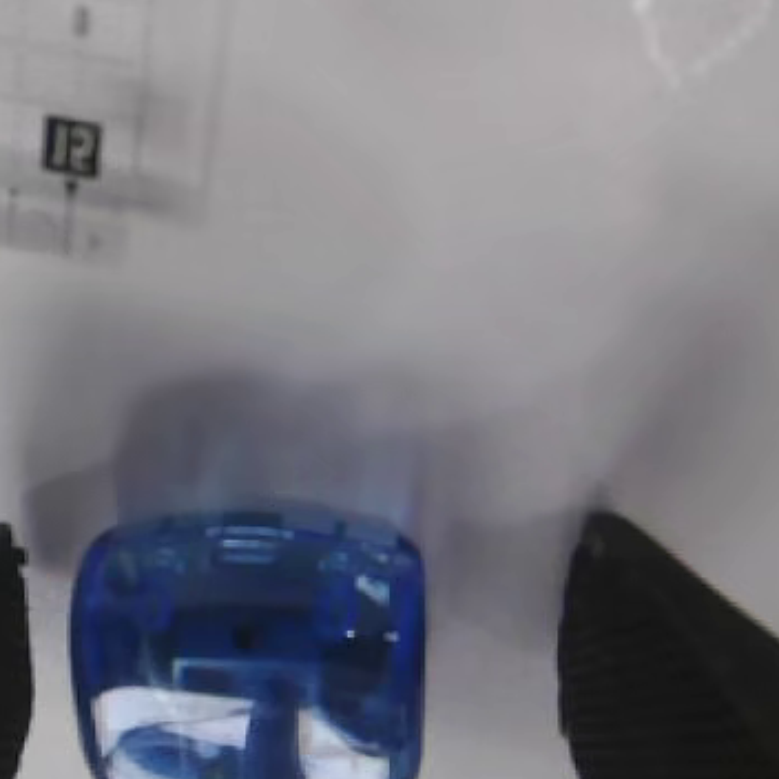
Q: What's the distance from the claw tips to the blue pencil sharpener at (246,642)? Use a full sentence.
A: Distance from the claw tips to the blue pencil sharpener at (246,642) is estimated at 0.5 in.
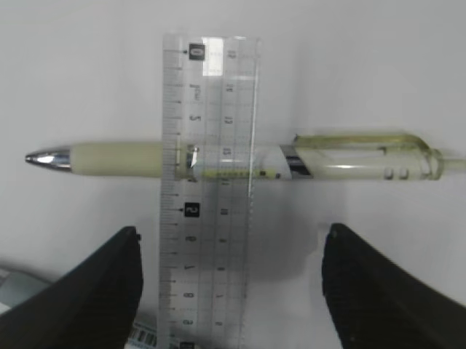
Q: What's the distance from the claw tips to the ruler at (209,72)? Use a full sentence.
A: Distance from the claw tips to the ruler at (209,72) is estimated at 2.1 in.
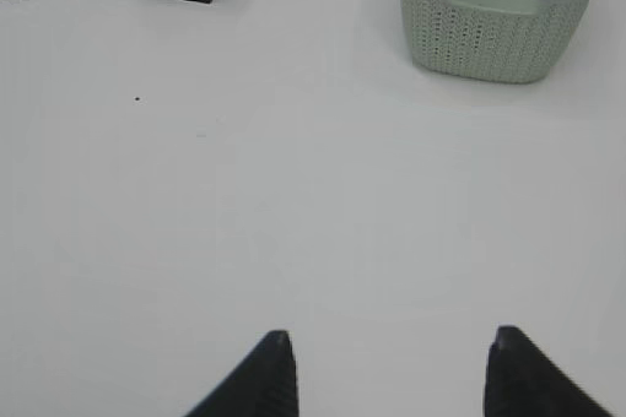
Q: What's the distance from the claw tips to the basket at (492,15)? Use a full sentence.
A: Distance from the claw tips to the basket at (492,15) is estimated at 14.8 in.
